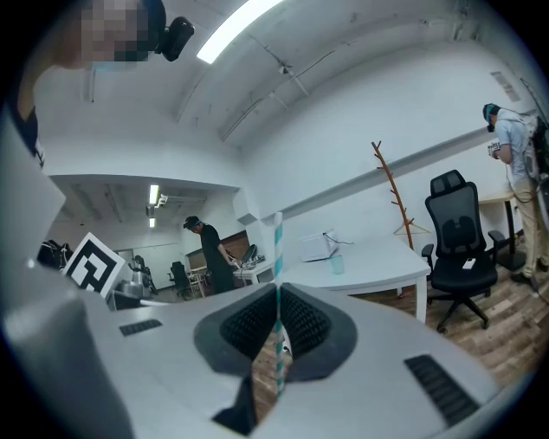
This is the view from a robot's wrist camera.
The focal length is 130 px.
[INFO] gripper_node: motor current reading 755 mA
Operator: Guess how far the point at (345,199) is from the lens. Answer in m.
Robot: 1.51 metres
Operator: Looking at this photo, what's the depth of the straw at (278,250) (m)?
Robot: 0.12 metres
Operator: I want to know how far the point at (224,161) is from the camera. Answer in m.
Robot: 2.15 metres
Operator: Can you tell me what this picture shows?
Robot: A wide-angle view past a gripper holding a striped stick in a white-walled room with people, desks, an office chair and a wooden coat stand.
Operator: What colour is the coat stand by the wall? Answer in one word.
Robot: Brown
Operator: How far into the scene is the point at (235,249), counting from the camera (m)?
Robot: 2.97 metres
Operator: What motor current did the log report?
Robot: 755 mA
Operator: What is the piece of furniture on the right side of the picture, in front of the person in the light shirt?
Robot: An office chair
